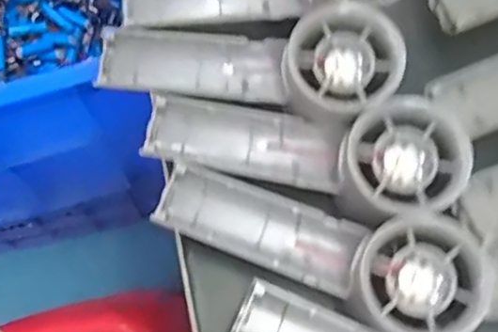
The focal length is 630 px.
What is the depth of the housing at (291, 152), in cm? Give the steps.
Edge pixels: (143, 154), (474, 154)
Physical size ≈ 17.3 cm
Size in pixels = 474 - 143 = 331 px
Depth = focal length * physical size / size in pixels = 630 * 17.3 / 331 = 32.9 cm
